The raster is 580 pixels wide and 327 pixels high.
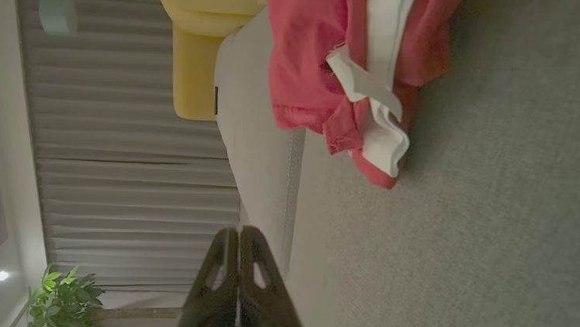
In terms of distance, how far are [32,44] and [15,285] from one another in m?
2.486

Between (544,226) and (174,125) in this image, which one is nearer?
(544,226)

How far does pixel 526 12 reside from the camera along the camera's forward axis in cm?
15.3

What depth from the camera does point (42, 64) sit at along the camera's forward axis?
3.400 metres

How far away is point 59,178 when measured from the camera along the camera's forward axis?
3.659 m

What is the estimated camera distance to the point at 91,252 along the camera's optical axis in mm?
3914

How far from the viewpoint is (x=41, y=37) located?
3.348 meters

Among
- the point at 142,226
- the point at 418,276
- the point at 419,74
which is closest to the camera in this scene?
the point at 419,74

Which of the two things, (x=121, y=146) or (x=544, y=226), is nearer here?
(x=544, y=226)

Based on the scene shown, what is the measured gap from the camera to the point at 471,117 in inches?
6.82

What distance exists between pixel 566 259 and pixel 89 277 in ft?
12.533

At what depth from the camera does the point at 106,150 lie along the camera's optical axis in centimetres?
368.1

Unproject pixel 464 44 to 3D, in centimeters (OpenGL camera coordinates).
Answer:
(7.3, 5.0, -18.0)

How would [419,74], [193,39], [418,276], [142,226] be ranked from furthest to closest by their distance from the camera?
[142,226], [193,39], [418,276], [419,74]

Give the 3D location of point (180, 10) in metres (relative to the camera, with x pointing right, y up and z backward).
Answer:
(-0.455, 0.630, -1.625)

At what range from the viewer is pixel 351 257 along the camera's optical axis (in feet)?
0.870

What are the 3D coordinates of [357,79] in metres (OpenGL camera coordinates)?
(0.027, 0.033, -0.167)

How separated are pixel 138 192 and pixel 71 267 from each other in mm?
1208

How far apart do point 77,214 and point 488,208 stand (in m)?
4.329

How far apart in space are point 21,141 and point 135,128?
111.5cm

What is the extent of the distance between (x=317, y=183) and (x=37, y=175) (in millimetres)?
4152

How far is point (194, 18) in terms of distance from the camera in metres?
1.734
